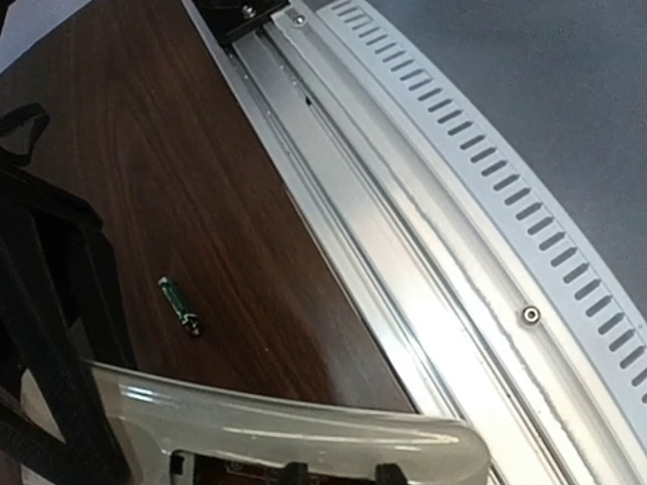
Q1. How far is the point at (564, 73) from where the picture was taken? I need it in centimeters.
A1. Its depth is about 26.1 cm.

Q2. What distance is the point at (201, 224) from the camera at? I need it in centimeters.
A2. Maybe 28.4 cm.

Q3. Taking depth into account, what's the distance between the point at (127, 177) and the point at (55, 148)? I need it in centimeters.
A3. Just about 11.2 cm.

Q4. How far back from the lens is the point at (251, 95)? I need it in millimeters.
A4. I'd estimate 315 mm.

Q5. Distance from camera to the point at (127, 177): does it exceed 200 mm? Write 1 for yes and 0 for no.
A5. 1

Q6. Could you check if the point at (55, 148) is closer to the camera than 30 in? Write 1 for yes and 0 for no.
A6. 1

